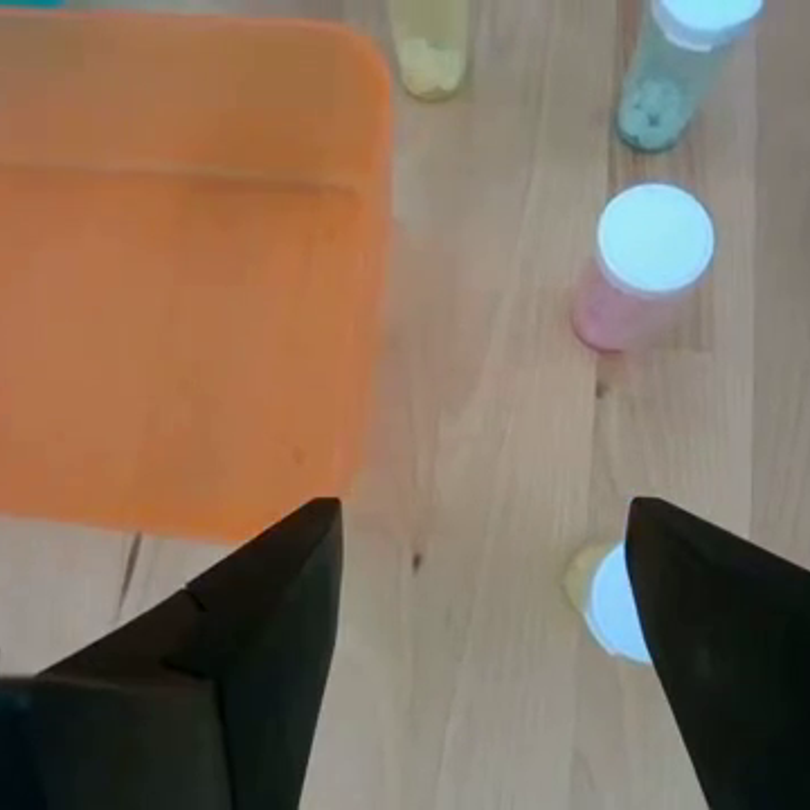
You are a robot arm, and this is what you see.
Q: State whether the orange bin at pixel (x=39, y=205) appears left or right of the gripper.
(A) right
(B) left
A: (B) left
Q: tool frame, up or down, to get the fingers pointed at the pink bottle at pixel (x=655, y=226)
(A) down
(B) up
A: (B) up
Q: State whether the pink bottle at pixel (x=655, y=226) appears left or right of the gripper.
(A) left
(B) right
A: (B) right
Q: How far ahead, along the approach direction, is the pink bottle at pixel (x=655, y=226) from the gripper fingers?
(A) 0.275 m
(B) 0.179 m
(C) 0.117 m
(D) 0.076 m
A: (D) 0.076 m
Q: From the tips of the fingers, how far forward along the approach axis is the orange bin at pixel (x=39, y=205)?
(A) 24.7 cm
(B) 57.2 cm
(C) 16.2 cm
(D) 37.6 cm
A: (C) 16.2 cm
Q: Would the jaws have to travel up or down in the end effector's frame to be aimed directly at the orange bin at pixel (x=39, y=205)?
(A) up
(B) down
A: (A) up
